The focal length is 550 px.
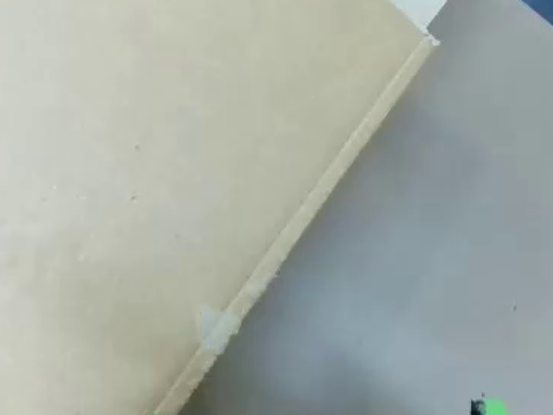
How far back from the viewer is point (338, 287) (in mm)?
263

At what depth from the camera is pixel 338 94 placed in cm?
16.7

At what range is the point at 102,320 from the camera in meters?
0.139

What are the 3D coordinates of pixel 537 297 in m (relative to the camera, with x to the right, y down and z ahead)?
(0.141, 0.047, 0.271)

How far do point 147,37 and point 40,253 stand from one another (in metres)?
0.067

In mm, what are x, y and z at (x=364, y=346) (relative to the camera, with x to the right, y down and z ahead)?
(43, 67, 257)

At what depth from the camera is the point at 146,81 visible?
148 millimetres

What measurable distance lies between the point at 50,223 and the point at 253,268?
58 millimetres

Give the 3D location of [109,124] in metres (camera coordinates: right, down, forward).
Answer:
(-0.045, -0.023, 0.144)

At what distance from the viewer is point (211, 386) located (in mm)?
246

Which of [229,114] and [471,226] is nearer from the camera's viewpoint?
[229,114]

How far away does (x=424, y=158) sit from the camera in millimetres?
285

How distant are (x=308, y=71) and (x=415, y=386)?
0.552ft

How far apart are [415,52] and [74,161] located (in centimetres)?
11.5

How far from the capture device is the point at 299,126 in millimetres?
162

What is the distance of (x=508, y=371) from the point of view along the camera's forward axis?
0.850 ft

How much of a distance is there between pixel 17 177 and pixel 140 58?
0.154ft

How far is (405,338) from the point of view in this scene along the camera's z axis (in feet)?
0.851

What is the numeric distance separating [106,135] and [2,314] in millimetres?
55

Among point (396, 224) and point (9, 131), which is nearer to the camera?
point (9, 131)
